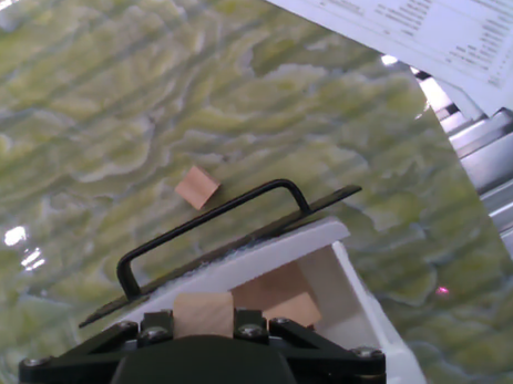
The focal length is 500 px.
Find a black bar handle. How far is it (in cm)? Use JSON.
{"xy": [126, 279], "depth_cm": 33.8}
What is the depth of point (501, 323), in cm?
46.4
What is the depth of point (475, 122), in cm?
45.6
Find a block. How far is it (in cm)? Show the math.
Pixel: (198, 186)
Edges: (186, 200), (207, 174)
Size in pixels = sqrt((207 - 186)^2 + (200 - 174)^2) = 33 px
Real size ≈ 3.1 cm
Distance = focal length * real size / size in pixels = 500 * 3.1 / 33 = 47.0 cm
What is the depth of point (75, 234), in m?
0.503
